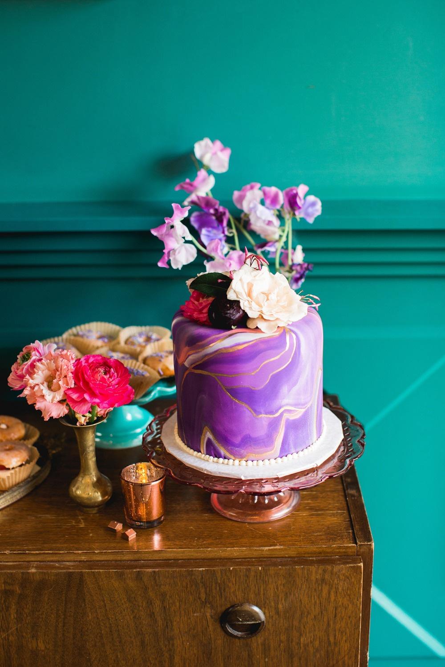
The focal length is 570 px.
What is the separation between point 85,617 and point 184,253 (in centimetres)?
62

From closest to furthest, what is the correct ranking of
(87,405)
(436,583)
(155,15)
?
(87,405)
(155,15)
(436,583)

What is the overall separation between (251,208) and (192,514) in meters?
0.61

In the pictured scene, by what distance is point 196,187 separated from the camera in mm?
1165

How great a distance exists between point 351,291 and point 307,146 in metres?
0.34

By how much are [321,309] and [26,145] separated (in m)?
0.76

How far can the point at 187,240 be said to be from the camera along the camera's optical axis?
125 cm

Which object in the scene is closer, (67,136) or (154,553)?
(154,553)

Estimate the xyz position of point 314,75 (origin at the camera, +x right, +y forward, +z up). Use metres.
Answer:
(0.20, 1.22, 0.55)

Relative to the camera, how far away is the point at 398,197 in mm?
1256

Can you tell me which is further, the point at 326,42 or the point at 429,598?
the point at 429,598

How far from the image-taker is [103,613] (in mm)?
835

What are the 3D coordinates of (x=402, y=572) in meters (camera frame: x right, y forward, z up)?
(0.46, 1.45, -0.61)

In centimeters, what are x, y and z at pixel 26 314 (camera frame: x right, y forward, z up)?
(-46, 135, 5)

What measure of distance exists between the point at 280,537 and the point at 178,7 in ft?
3.45

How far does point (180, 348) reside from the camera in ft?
2.71

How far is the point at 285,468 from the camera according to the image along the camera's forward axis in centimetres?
80

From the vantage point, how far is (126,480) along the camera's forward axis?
2.79 ft

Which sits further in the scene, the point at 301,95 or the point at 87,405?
the point at 301,95

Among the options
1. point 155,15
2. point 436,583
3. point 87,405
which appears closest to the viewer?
point 87,405

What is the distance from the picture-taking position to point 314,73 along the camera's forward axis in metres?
1.22

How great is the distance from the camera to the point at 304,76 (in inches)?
47.9

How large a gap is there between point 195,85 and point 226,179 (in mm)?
205
